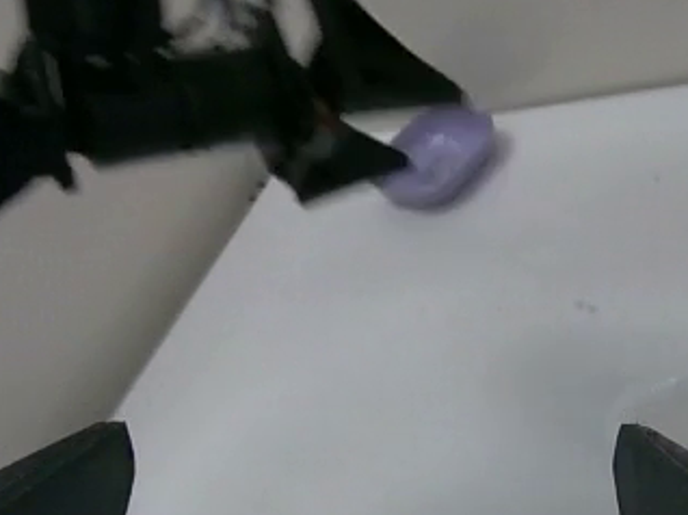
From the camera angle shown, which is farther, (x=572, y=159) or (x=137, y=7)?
(x=572, y=159)

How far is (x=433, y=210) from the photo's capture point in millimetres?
969

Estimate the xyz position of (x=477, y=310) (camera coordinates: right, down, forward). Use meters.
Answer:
(0.129, 0.052, 0.817)

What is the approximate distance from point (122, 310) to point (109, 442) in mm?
988

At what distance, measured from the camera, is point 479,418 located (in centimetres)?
72.1

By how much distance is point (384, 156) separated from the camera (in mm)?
556

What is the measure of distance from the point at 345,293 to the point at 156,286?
1.031 ft

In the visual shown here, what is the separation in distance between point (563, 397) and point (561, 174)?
29.5 cm

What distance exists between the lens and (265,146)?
1.592 feet

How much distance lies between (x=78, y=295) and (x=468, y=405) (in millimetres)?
540

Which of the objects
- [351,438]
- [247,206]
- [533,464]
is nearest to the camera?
[533,464]

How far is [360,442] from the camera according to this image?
0.774 meters

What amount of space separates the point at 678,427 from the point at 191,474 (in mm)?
510

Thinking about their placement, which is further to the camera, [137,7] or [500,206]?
[500,206]

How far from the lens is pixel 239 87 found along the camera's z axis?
0.454 meters

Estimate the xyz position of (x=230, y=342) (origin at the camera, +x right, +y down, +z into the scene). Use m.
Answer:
(-0.131, 0.100, 0.994)

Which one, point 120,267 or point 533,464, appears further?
point 120,267

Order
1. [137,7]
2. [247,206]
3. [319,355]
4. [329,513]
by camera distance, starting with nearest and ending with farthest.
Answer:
[137,7] < [329,513] < [319,355] < [247,206]

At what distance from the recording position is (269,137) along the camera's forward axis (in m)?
0.476

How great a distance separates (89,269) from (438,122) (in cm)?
46.4

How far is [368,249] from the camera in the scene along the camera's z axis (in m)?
0.981

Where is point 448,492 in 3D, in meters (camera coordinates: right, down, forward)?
(0.086, 0.193, 0.682)

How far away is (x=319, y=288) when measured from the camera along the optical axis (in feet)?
3.213
